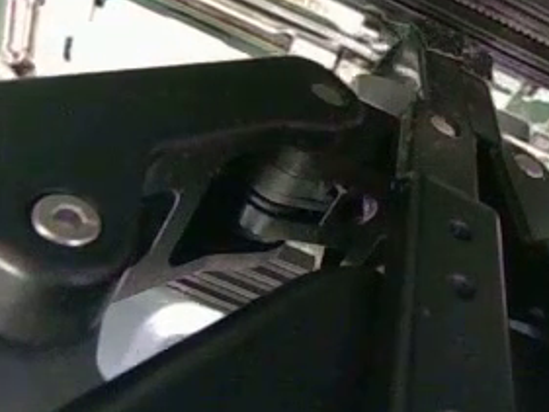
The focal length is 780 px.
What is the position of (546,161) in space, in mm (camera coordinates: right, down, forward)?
(61, -10, 168)

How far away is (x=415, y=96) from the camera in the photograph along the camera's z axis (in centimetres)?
12.4

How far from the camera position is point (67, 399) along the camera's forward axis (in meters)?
0.072

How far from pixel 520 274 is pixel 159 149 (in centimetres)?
5.0

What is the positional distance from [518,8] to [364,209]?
5.8 centimetres

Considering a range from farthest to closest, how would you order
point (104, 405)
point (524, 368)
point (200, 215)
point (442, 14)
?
1. point (442, 14)
2. point (200, 215)
3. point (524, 368)
4. point (104, 405)

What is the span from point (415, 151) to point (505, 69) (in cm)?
5.7

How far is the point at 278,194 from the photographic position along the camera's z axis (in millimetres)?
108

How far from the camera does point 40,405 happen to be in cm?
7.0

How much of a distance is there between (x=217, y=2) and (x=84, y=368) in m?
0.099

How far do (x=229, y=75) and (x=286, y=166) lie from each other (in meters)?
0.014

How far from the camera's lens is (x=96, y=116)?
0.280ft

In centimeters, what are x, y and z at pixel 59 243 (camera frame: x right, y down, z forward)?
(-1.8, 0.3, 7.1)

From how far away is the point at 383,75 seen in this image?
149 millimetres

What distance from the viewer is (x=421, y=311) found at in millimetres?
75

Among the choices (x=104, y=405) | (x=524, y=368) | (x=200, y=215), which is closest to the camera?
(x=104, y=405)

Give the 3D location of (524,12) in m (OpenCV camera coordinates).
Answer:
(0.047, -0.036, 0.139)

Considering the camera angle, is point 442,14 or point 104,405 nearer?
point 104,405

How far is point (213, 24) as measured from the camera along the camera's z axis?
0.160 m

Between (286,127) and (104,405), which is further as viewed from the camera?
(286,127)

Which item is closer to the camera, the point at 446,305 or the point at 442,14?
the point at 446,305

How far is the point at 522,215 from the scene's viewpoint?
10.6 centimetres

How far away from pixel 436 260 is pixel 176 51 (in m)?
0.099
